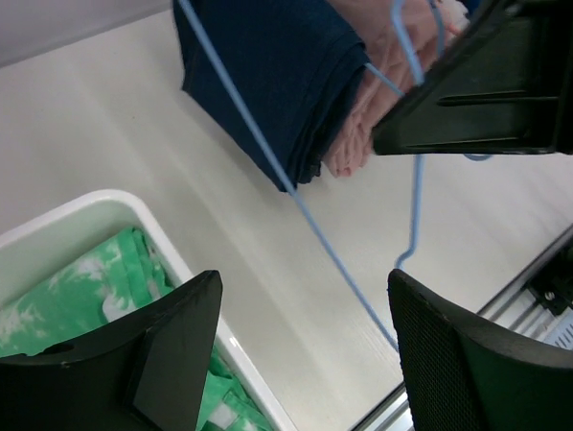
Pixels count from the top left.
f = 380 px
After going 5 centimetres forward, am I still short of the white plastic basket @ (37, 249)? yes
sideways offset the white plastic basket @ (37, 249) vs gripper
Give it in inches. Something like 9.8 inches to the left.
